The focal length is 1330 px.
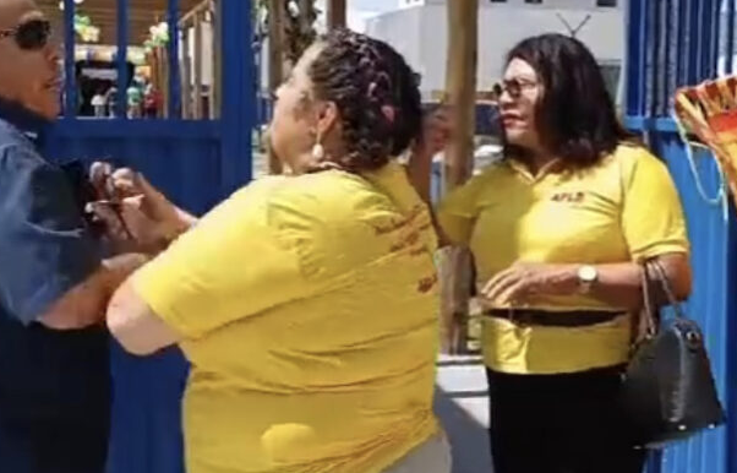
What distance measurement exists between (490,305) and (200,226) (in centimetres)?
103

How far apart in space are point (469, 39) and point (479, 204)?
4.01m

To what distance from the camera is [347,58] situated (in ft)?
7.18

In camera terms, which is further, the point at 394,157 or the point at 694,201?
the point at 694,201

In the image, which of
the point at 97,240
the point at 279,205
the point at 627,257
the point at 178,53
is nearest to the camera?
the point at 279,205

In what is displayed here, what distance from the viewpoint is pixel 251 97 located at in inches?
134

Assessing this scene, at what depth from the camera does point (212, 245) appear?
6.71 feet

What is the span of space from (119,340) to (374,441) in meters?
0.45

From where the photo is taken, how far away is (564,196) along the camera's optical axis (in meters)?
2.91

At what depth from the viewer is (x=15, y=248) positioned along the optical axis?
2.11m

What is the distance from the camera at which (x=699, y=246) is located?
4.13m

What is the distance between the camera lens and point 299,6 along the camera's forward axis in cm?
2187

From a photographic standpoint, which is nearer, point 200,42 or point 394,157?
point 394,157

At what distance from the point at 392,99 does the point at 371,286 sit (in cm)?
33

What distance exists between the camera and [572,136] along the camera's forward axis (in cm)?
296

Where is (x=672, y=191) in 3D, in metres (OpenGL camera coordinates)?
(0.67, 0.10, -2.91)

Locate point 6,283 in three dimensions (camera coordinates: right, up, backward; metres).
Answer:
(-0.57, -0.07, -2.12)

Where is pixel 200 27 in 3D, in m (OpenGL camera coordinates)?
(-1.94, 2.41, -15.36)

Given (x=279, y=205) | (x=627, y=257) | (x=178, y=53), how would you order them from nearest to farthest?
(x=279, y=205)
(x=627, y=257)
(x=178, y=53)

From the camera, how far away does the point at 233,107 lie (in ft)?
11.2

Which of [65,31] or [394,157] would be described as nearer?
[394,157]

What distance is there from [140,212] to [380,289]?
63cm

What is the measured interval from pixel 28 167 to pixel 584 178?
1.28 metres
